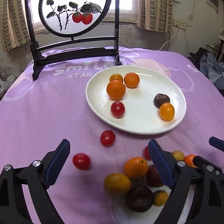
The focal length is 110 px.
The z-distance from the camera to the yellow fruit near (117, 183) is 13.3 cm.
When the spot at (14, 135) and the dark chestnut near (139, 198) are compared by distance to the camera, the closer is the dark chestnut near (139, 198).
The distance separating the red tomato near (118, 109) and the white plate near (147, 126) is roughly 7.1 cm.
Along the camera's viewing axis, the white plate near (147, 126) is 22.6 cm out.
Measured from the camera, the yellow-orange fruit near (166, 111) is 21.9 cm away.
With the red tomato near (118, 109) set to zero depth, the spot at (160, 33) sits at 61.5 cm.
The distance from the camera to the spot at (190, 111) is 26.2 cm.
The distance from the spot at (67, 136) to the dark chestnut near (139, 198) is 17.7 cm.
